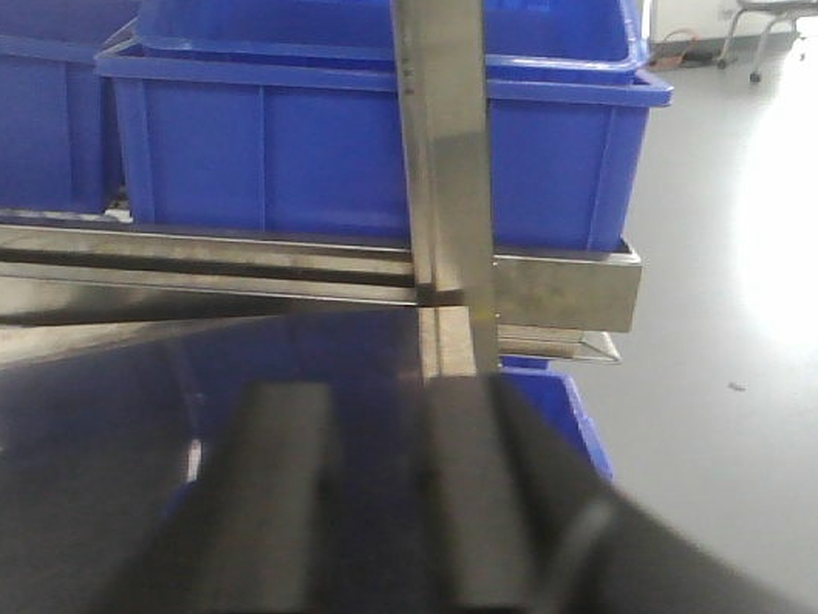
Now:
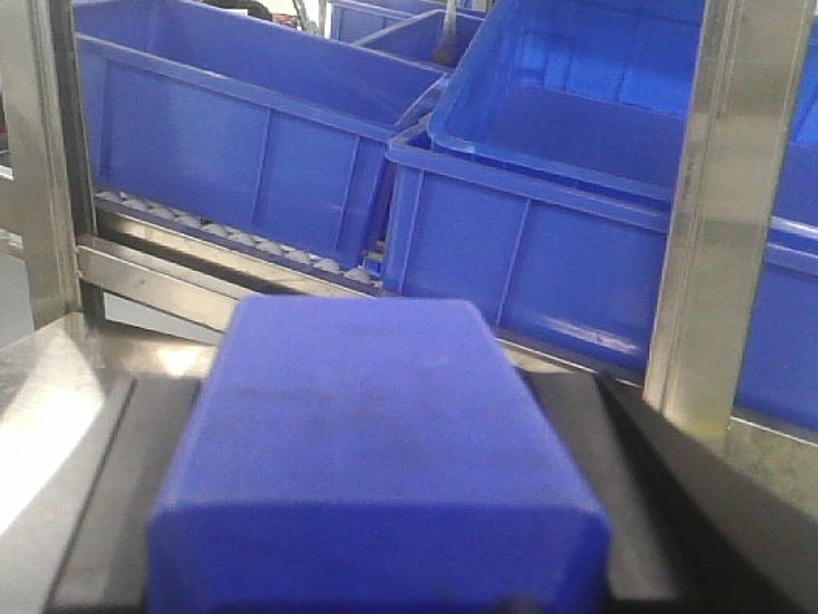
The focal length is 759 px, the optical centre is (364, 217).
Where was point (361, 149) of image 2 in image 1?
[70, 78]
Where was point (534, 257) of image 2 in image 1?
[282, 149]
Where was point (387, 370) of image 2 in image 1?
out of view
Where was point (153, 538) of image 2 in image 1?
out of view
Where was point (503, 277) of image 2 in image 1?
[256, 178]
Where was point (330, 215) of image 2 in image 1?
[55, 162]
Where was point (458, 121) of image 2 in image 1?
[171, 25]
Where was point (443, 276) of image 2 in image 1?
[194, 193]
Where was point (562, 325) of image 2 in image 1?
[326, 212]
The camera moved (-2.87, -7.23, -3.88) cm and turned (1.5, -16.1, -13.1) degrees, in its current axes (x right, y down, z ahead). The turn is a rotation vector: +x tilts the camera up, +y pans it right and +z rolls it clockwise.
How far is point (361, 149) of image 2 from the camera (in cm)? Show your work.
Match in image 1: (70, 78)
Lens distortion: small
With the camera's turn undone = (70, 78) rotated by (-1.5, 16.1, 13.1) degrees = (329, 70)
Shift in y = 70 − 149 = -79 px
Pixels from centre = 70 − 217 = -147 px
Depth = (focal length × move down − pixels from centre × move ahead) ÷ shift = (759 × (-7.23) − (-147) × (-3.88)) ÷ (-79) = (-5487.57 − 570.36) ÷ (-79) = -6057.93 ÷ (-79) = 76.7 cm
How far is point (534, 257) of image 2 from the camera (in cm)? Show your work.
Match in image 1: (282, 149)
Lens distortion: small
With the camera's turn undone = (282, 149) rotated by (-1.5, 16.1, 13.1) degrees = (511, 176)
Shift in y = 176 − 257 = -81 px
Pixels from centre = 176 − 217 = -41 px
Depth = (focal length × move down − pixels from centre × move ahead) ÷ shift = (759 × (-7.23) − (-41) × (-3.88)) ÷ (-81) = (-5487.57 − 159.08) ÷ (-81) = -5646.65 ÷ (-81) = 69.7 cm
